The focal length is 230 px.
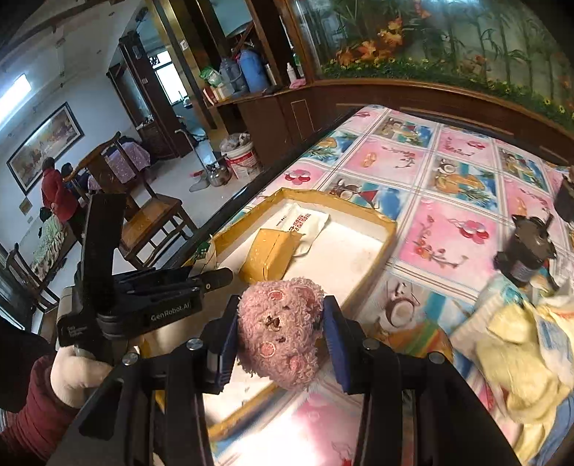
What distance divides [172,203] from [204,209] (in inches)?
31.25

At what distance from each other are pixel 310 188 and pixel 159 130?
363.7 cm

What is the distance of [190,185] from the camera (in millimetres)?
2309

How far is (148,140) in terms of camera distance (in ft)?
10.91

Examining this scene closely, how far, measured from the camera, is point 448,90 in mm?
714

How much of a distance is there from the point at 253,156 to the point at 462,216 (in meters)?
1.79

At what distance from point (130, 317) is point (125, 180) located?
3.61 m

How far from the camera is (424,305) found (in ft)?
0.61

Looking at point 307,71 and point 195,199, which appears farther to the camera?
point 195,199

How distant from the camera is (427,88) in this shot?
2.586 ft

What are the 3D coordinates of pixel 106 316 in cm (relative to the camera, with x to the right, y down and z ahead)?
(-11.4, 5.1, 10.2)

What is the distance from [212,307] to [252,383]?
0.347ft

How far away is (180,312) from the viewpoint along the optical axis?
5.63 inches

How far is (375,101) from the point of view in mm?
1039

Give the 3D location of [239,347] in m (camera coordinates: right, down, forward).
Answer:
(-0.022, 0.052, 0.093)

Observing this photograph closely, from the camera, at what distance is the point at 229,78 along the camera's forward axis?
135.9 cm

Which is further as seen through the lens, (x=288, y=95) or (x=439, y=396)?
(x=288, y=95)

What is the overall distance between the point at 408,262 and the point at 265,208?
0.20 meters

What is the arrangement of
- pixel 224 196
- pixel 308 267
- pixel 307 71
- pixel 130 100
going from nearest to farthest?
1. pixel 308 267
2. pixel 307 71
3. pixel 224 196
4. pixel 130 100

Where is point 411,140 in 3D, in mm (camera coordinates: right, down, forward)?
(260, -195, 397)

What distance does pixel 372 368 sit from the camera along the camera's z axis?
0.06 m

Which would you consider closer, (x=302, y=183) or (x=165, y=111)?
(x=302, y=183)

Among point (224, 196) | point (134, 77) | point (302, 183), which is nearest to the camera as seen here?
point (302, 183)
